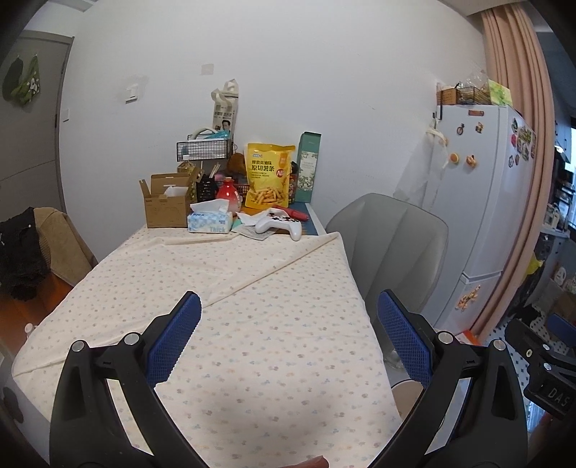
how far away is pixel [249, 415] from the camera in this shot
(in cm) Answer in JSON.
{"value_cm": 21.3}
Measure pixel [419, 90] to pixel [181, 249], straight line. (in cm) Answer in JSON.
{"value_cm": 144.1}
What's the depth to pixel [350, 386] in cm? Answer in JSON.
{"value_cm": 26.4}
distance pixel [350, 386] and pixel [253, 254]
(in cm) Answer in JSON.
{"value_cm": 39.9}
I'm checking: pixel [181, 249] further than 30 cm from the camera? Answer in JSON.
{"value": true}
